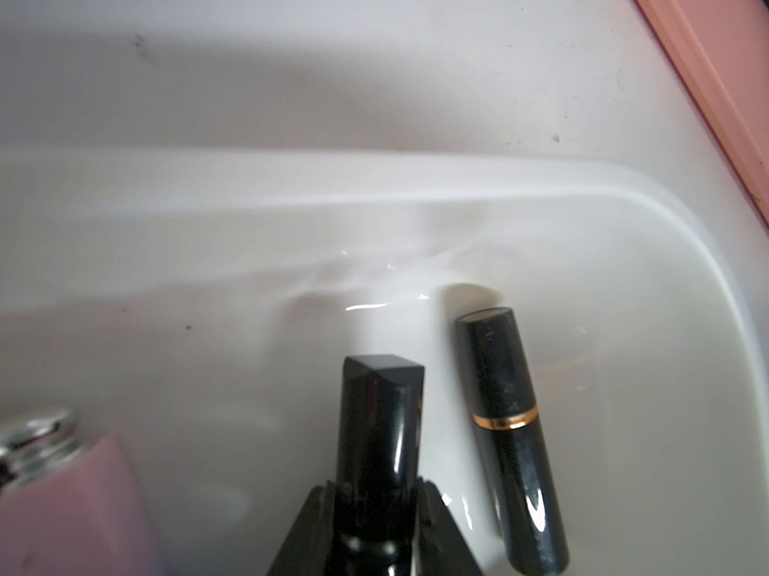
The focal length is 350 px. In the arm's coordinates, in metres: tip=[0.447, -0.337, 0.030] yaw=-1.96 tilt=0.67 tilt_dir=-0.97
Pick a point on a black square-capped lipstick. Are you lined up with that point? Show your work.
Black square-capped lipstick: at (381, 416)
Where the gripper would land, going straight down: (375, 497)
Offset right in the picture ≈ -0.009 m
Offset up in the picture ≈ 0.027 m
Picture right, in the arm's axes = (cos(yaw), sin(yaw)) = (cos(-1.96), sin(-1.96)) = (-0.379, -0.925)
Picture up, in the arm's axes = (-sin(yaw), cos(yaw)) = (0.925, -0.379)
Move = offset right × picture right + offset up × picture up = -0.009 × (-0.379, -0.925) + 0.027 × (0.925, -0.379) = (0.028, -0.002) m
Goal = tip + move = (0.447, -0.337) + (0.028, -0.002) = (0.475, -0.339) m
Distance to move = √(0.028² + (-0.002)²) = 0.028 m
Lined up (within 0.02 m)? 0.028 ≥ 0.02, so no
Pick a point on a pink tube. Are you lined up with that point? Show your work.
Pink tube: at (64, 534)
Where the gripper would land, going straight down: (375, 497)
Offset right in the picture ≈ -0.065 m
Offset up in the picture ≈ 0.009 m, ignoring height (the point only appears below the landing spot because of the viewpoint)
Picture right, in the arm's axes = (cos(yaw), sin(yaw)) = (cos(-1.96), sin(-1.96)) = (-0.379, -0.925)
Picture up, in the arm's axes = (-sin(yaw), cos(yaw)) = (0.925, -0.379)
Move = offset right × picture right + offset up × picture up = -0.065 × (-0.379, -0.925) + 0.009 × (0.925, -0.379) = (0.033, 0.057) m
Goal = tip + move = (0.447, -0.337) + (0.033, 0.057) = (0.480, -0.280) m
Distance to move = √(0.033² + 0.057²) = 0.066 m
Lined up (within 0.02 m)? 0.066 ≥ 0.02, so no
